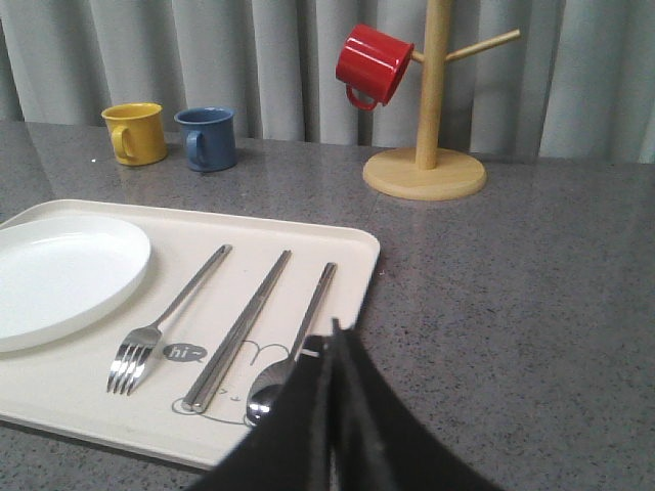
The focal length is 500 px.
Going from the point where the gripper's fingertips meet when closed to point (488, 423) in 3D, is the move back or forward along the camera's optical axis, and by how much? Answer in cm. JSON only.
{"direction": "forward", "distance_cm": 18.2}

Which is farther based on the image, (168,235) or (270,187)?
(270,187)

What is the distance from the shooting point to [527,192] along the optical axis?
0.579 m

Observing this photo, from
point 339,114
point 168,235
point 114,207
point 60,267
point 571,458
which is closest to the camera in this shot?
point 571,458

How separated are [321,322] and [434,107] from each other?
32.1cm

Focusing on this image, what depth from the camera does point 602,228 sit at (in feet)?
1.646

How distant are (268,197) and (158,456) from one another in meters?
0.344

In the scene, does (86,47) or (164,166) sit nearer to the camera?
(164,166)

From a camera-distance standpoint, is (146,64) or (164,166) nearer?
(164,166)

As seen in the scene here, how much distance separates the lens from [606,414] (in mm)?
302

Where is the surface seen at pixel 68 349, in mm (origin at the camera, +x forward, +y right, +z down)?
(361, -182, 82)

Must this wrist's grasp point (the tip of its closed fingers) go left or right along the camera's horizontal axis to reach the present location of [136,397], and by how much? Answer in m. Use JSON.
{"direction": "left", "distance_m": 0.122}

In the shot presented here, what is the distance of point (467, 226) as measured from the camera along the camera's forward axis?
513 millimetres

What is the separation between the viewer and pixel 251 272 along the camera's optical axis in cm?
44.1

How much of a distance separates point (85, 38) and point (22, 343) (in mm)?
622

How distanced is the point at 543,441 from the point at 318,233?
268 mm

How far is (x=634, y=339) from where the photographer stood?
1.178 ft

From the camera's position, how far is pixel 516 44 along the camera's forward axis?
63.4 cm

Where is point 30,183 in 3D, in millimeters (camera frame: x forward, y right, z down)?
(636, -368, -63)

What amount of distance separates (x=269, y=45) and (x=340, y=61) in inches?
6.93

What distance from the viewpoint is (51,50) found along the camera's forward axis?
79.8 cm

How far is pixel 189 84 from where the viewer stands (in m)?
0.762

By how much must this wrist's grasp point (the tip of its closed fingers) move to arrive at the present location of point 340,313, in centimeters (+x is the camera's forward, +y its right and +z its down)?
(27.2, 0.9, 3.0)

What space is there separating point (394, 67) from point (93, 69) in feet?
1.778

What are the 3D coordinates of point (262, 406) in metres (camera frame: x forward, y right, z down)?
(0.300, -0.037, 0.103)

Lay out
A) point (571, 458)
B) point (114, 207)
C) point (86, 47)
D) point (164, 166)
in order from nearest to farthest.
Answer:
1. point (571, 458)
2. point (114, 207)
3. point (164, 166)
4. point (86, 47)

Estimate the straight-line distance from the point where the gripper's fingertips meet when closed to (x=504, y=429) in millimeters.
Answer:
221
